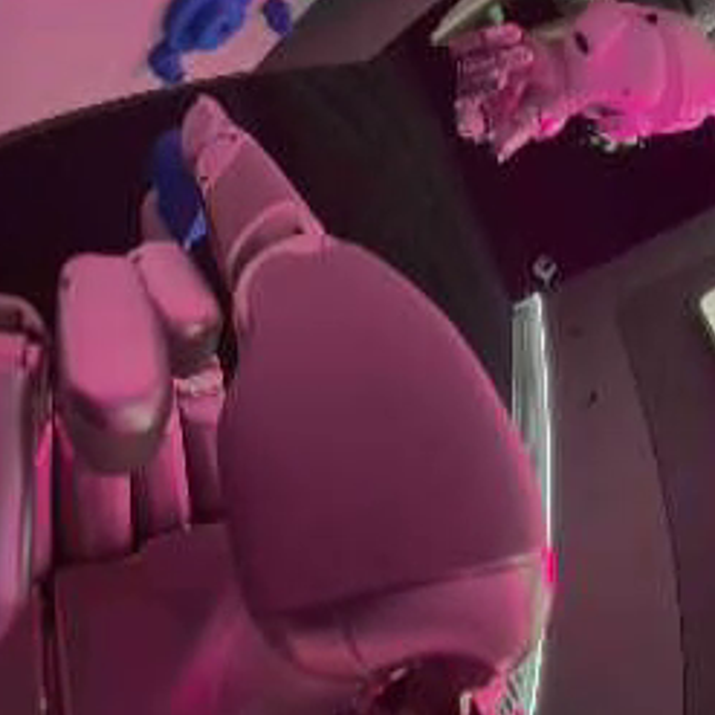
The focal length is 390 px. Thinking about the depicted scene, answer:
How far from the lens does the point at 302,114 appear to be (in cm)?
105.3

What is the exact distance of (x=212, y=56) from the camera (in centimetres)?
24.5

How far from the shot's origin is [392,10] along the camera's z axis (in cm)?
47.0

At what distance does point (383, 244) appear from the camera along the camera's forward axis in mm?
1285

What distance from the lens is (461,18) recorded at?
1400 mm

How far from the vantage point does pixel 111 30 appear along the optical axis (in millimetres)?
138

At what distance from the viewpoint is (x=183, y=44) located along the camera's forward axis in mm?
179

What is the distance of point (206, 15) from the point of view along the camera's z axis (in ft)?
0.545

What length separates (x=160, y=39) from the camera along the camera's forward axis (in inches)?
7.00
